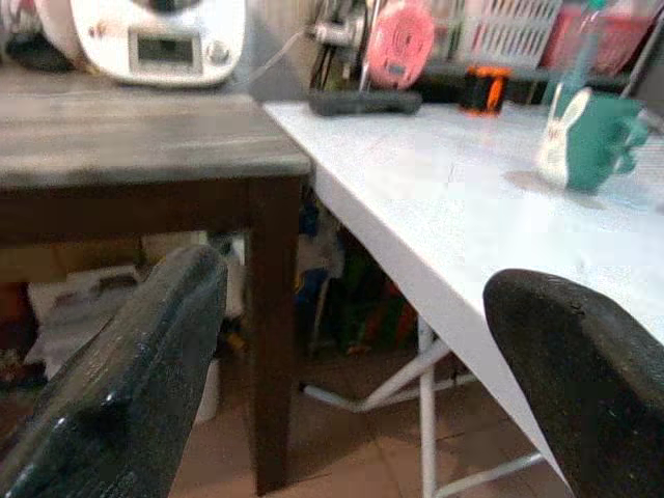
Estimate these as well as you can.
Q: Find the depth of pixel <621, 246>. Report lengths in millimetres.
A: 348 millimetres
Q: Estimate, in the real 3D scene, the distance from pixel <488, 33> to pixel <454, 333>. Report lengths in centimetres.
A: 78.9 centimetres
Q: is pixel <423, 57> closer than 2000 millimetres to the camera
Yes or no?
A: Yes
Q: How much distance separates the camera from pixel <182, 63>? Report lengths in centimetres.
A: 73.2 centimetres
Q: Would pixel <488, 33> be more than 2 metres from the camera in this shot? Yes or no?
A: No
